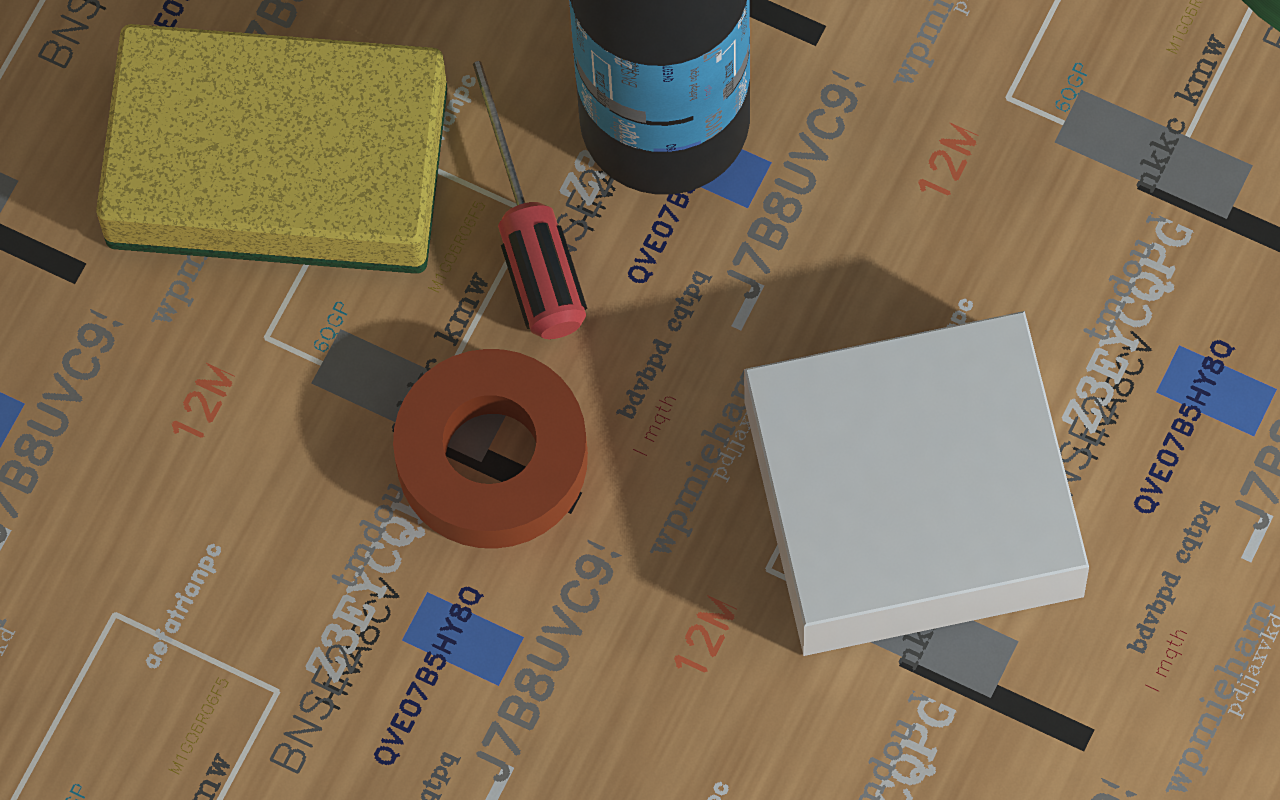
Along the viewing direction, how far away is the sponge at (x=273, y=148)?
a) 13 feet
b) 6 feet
b)

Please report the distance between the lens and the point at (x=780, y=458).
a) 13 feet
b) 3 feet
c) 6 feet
c)

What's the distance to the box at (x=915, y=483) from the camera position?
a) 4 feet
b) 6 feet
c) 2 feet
b)

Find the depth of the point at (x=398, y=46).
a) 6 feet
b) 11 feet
a)

